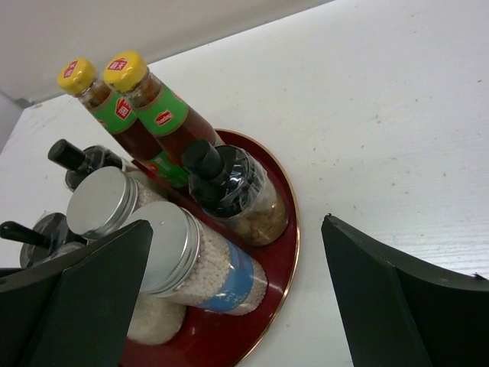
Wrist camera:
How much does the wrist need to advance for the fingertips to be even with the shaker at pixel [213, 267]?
0.7 centimetres

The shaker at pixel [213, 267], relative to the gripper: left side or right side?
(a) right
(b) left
b

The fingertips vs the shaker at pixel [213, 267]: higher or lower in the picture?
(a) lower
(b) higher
b

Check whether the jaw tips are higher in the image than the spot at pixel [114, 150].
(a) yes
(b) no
b

